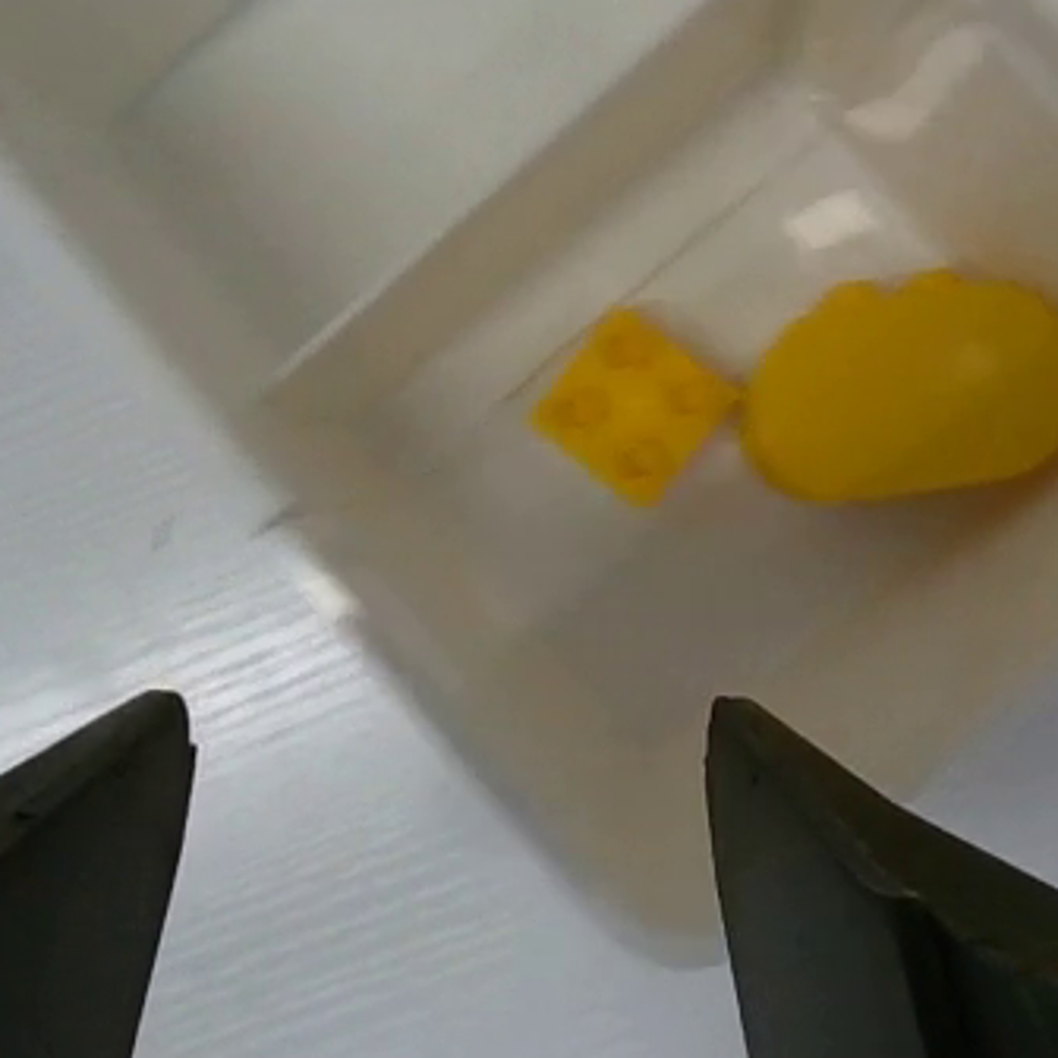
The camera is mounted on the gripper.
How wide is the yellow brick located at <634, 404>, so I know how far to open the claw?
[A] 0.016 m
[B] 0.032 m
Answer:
[B]
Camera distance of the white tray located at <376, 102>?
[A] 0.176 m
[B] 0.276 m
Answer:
[B]
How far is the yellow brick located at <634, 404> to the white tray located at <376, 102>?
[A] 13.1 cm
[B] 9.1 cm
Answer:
[B]
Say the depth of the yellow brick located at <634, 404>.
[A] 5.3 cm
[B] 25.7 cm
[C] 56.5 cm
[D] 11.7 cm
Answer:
[B]
